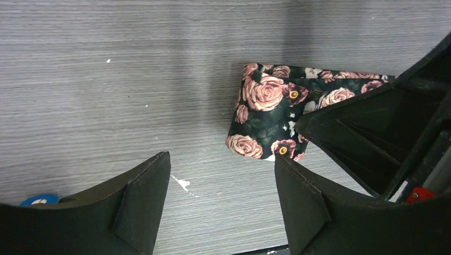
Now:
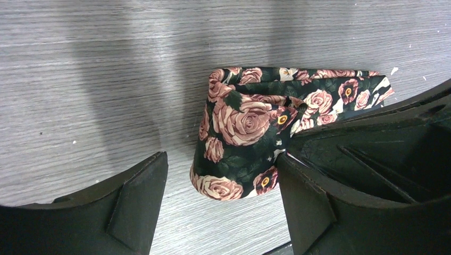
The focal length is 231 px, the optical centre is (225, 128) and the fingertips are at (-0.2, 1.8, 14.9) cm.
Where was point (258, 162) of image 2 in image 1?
[275, 128]
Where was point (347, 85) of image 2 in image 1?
[370, 86]
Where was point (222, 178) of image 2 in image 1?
[246, 137]
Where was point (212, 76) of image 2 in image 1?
[246, 65]
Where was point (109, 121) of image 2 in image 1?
[169, 94]
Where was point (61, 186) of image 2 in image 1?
[134, 136]
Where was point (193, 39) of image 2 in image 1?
[232, 41]
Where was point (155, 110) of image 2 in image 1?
[201, 90]
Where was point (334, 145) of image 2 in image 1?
[332, 119]
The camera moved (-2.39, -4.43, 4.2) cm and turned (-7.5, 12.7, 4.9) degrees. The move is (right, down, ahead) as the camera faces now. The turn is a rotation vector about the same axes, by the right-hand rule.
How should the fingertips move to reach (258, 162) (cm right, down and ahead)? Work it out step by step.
Same point in image 1: (275, 128)
Lens distortion: small
Corrected for the turn = (275, 128) rotated by (7.5, -12.7, -4.9) degrees = (222, 96)
Parallax in y = 96 − 162 = -66 px
Pixels from centre = 96 − 128 = -32 px
Depth = (focal length × move down − pixels from centre × move ahead) ÷ parallax = (231 × (-4.43) − (-32) × 4.2) ÷ (-66) = (-1023.33 − (-134.4)) ÷ (-66) = -888.93 ÷ (-66) = 13.5 cm
Right of the camera = (x − centre x) × depth ÷ focal length = (258 − 225) × 13.5 ÷ 231 = 1.9 cm
Down from the camera = (y − centre y) × depth ÷ focal length = (162 − 128) × 13.5 ÷ 231 = 2.0 cm
Offset = (right, down, depth) − fingertips = (1.9, 2.0, 13.5) − (-0.2, 1.8, 14.9) = (2.1, 0.2, -1.4) cm
Between the fingers? maybe
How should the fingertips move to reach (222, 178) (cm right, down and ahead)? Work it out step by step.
Same point in image 1: (246, 137)
Lens distortion: small
Corrected for the turn = (246, 137) rotated by (7.5, -12.7, -4.9) degrees = (194, 107)
Parallax in y = 107 − 178 = -71 px
Pixels from centre = 107 − 128 = -21 px
Depth = (focal length × move down − pixels from centre × move ahead) ÷ parallax = (231 × (-4.43) − (-21) × 4.2) ÷ (-71) = (-1023.33 − (-88.2)) ÷ (-71) = -935.13 ÷ (-71) = 13.2 cm
Right of the camera = (x − centre x) × depth ÷ focal length = (222 − 225) × 13.2 ÷ 231 = -0.2 cm
Down from the camera = (y − centre y) × depth ÷ focal length = (178 − 128) × 13.2 ÷ 231 = 2.9 cm
Offset = (right, down, depth) − fingertips = (-0.2, 2.9, 13.2) − (-0.2, 1.8, 14.9) = (0.0, 1.1, -1.7) cm
Between the fingers? yes
